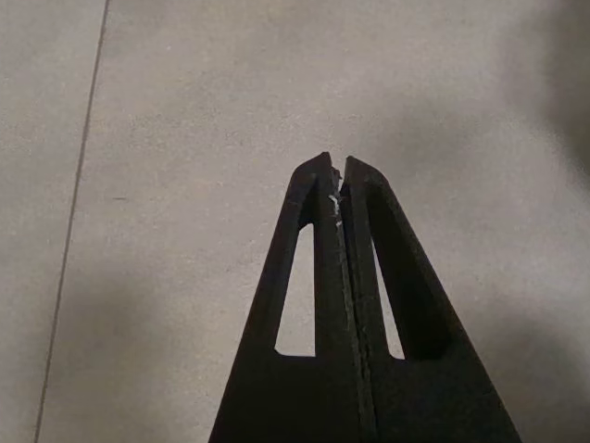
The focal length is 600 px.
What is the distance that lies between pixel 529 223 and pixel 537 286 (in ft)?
0.22

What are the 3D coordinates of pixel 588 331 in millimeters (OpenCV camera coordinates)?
(309, 114, 649)

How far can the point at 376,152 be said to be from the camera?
67.5 cm

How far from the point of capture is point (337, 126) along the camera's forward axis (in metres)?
0.69

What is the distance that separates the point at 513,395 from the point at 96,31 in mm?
615

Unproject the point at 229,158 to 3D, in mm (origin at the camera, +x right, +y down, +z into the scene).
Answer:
(-74, -73, 680)

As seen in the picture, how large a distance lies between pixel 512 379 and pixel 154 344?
377 mm

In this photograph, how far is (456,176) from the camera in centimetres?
67.5

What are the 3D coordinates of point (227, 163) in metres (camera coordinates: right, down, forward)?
(-0.076, -0.067, 0.679)

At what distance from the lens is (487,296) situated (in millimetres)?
655

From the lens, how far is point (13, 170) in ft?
2.23

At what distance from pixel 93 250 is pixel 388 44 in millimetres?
407

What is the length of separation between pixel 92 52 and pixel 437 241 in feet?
1.48

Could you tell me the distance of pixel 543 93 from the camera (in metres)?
0.69

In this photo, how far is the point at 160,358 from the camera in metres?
0.65

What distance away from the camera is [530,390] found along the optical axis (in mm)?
640

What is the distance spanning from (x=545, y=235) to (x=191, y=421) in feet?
1.40

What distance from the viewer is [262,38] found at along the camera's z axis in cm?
70.2
